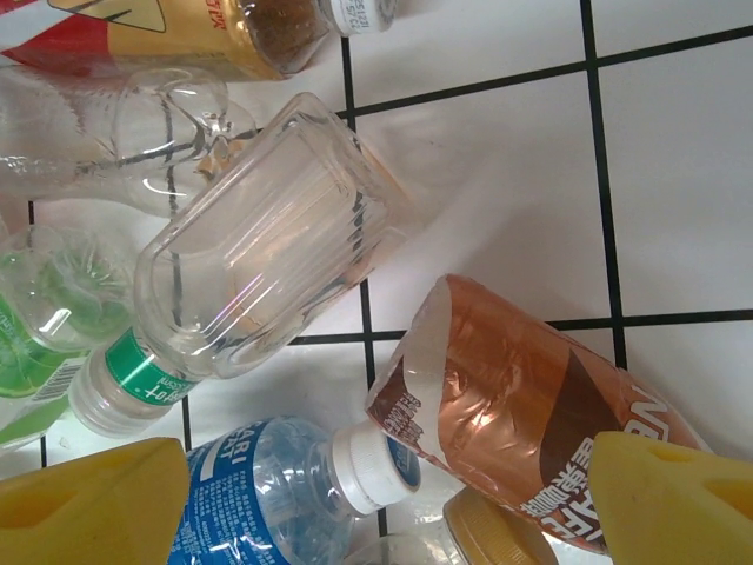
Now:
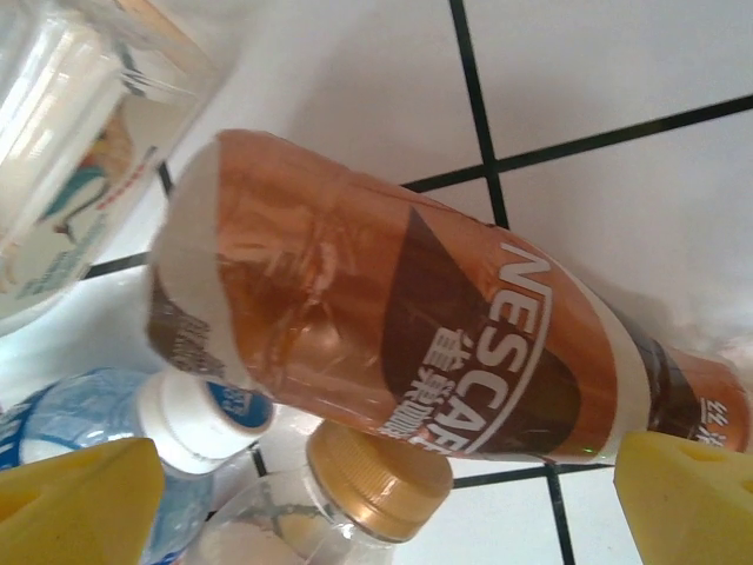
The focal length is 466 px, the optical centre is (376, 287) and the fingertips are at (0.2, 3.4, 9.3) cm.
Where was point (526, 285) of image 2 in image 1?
[650, 419]
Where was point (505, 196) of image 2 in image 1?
[626, 344]
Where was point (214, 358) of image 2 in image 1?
[417, 426]
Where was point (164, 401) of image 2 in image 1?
[352, 450]
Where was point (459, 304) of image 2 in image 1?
[601, 423]
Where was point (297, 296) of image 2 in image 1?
[491, 396]
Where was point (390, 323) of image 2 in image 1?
[550, 427]
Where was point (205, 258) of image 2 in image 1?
[438, 359]
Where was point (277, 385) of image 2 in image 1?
[453, 456]
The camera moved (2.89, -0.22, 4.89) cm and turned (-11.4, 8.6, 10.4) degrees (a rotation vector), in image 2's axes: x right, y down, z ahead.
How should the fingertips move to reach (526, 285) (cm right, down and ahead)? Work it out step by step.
Same point in image 1: (650, 419)
Lens distortion: too large to triangulate
Depth ≈ 9.3 cm
Right of the camera = (x − centre x) × depth / focal length = (526 − 376) × 9.3 / 466 = 3.0 cm
Down from the camera = (y − centre y) × depth / focal length = (285 − 287) × 9.3 / 466 = 0.0 cm
From the fingertips = (right, down, depth) − fingertips = (3.0, 0.0, 9.3) − (0.2, 3.4, 9.3) = (2.8, -3.4, 0.0) cm
Between the fingers? no
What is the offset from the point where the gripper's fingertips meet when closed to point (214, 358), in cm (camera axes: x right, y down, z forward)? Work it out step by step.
Same point in image 1: (417, 426)
Lens distortion: small
Without the rotation = (417, 426) rotated by (11.4, -8.6, -10.4) degrees = (362, 326)
Shift in x = 362 − 214 = 148 px
Pixels from centre = 362 − 376 = -14 px
Depth = (focal length × move right − pixels from centre × move ahead) / shift = (466 × 2.89 − (-14) × 4.89) / 148 = (1346.74 − (-68.46)) / 148 = 1415.2 / 148 = 9.6 cm
Right of the camera = (x − centre x) × depth / focal length = (214 − 376) × 9.6 / 466 = -3.3 cm
Down from the camera = (y − centre y) × depth / focal length = (358 − 287) × 9.6 / 466 = 1.5 cm
From the fingertips = (right, down, depth) − fingertips = (-3.3, 1.5, 9.6) − (0.2, 3.4, 9.3) = (-3.5, -1.9, 0.3) cm
Between the fingers? maybe
